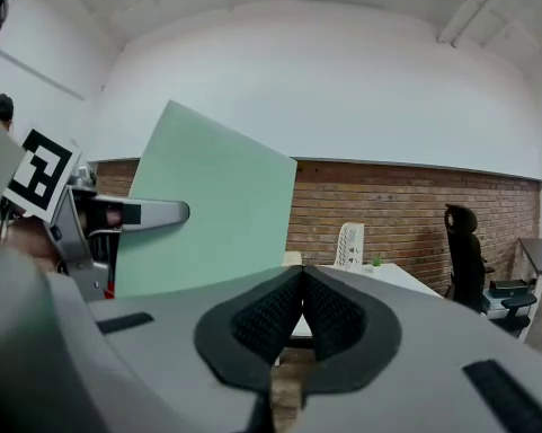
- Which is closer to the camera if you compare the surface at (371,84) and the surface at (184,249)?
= surface at (184,249)
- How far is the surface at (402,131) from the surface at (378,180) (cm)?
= 37.9
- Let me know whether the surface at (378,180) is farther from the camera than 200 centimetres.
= no
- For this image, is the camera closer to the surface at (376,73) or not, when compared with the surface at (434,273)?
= yes
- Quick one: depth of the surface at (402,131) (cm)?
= 79.1
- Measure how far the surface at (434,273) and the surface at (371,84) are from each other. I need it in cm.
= 150.7
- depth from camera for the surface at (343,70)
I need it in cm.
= 83.4
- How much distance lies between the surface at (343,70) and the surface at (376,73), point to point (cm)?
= 25.5
